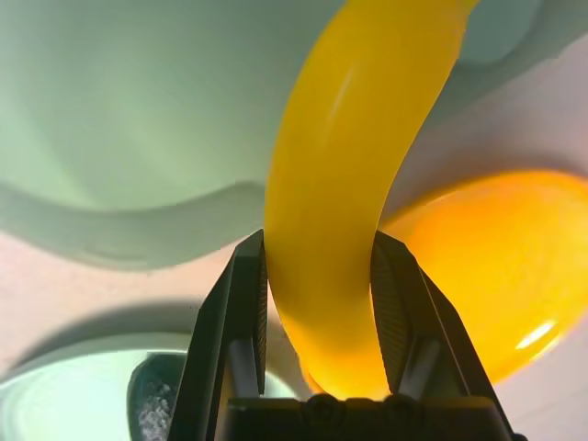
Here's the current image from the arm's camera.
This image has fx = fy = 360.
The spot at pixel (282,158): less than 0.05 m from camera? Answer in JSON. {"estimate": false}
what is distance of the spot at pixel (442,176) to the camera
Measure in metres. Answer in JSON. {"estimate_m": 0.169}
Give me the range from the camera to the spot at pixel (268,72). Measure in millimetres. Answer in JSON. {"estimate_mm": 132}
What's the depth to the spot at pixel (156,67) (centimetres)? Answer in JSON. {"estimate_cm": 12.6}
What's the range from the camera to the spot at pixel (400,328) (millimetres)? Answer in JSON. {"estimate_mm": 90}
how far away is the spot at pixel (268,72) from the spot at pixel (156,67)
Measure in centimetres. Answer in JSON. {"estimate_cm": 4.0}
